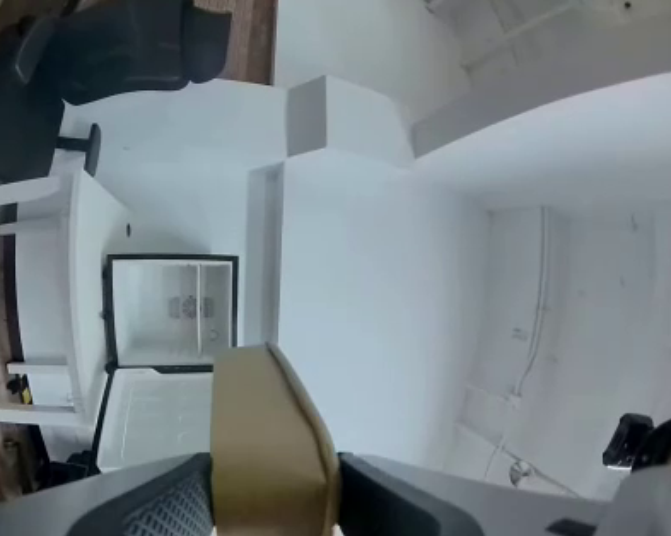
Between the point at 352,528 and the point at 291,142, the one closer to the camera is the point at 352,528.
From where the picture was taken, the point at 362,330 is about 5 ft away.
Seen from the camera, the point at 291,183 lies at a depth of 4 ft.
